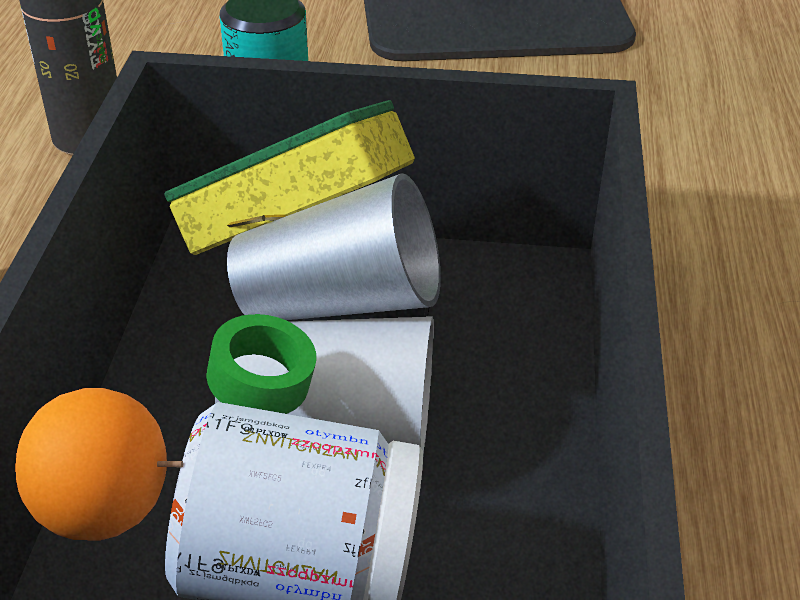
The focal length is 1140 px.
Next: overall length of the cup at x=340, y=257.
Roughly 108 mm

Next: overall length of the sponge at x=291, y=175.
Roughly 132 mm

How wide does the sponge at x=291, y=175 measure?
Roughly 36 mm

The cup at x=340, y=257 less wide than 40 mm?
No

